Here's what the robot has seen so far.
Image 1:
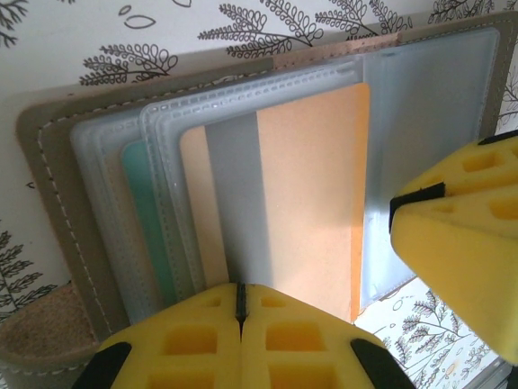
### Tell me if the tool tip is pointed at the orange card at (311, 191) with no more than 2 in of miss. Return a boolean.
true

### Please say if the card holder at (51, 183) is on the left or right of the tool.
left

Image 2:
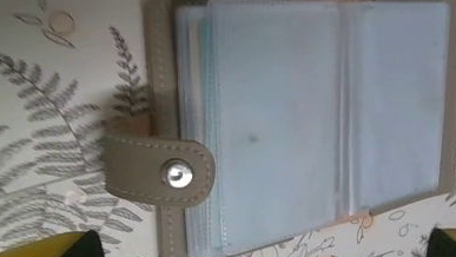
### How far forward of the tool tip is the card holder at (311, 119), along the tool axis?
3.7 in

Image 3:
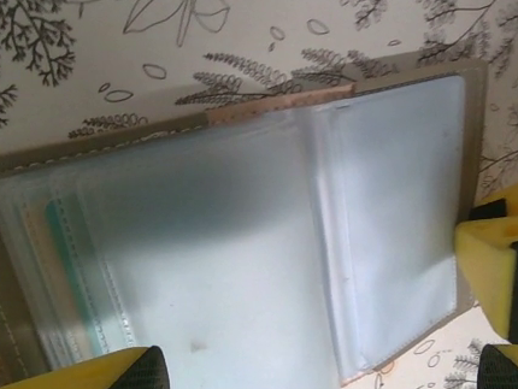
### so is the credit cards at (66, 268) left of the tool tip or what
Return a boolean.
true

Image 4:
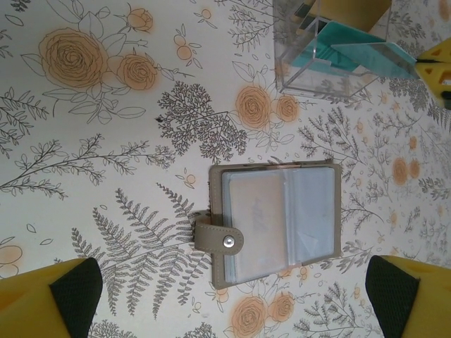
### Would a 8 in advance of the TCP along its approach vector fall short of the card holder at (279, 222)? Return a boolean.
false

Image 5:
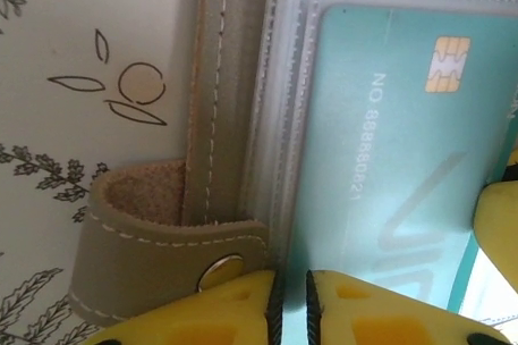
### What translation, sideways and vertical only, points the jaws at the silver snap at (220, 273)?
left: 0.5 in and up: 0.6 in

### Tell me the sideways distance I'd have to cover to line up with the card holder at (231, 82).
left: 0.4 in

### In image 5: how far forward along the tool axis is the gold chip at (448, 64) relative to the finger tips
0.5 in

